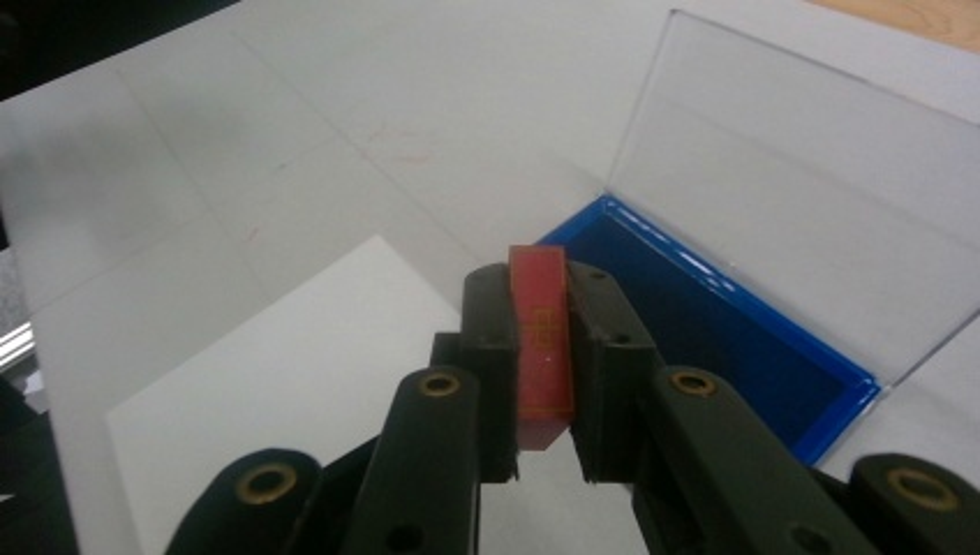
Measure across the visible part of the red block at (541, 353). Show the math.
Physical size ≈ 4.1 cm
Opposite edges: (536, 245), (547, 448)
Size in the image = √((547 − 536)² + (448 − 245)²) = 203 px
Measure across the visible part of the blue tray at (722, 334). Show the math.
Physical size ≈ 13.0 cm
Opposite edges: (568, 220), (846, 424)
Size in the image = √((846 − 568)² + (424 − 220)²) = 345 px
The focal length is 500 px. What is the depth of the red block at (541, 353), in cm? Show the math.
Distance from the camera = focal length × physical size ÷ size in the image = 500 × 4.1 ÷ 203 = 10.1 cm
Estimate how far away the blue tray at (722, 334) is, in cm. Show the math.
Distance from the camera = focal length × physical size ÷ size in the image = 500 × 13.0 ÷ 345 = 18.8 cm
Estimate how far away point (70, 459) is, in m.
0.216
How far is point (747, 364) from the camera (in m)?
0.185
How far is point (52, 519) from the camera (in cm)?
20.7
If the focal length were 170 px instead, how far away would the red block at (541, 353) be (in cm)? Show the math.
Distance from the camera = focal length × physical size ÷ size in the image = 170 × 4.1 ÷ 203 = 3.4 cm
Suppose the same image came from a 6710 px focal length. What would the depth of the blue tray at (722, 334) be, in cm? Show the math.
Distance from the camera = focal length × physical size ÷ size in the image = 6710 × 13.0 ÷ 345 = 252.8 cm
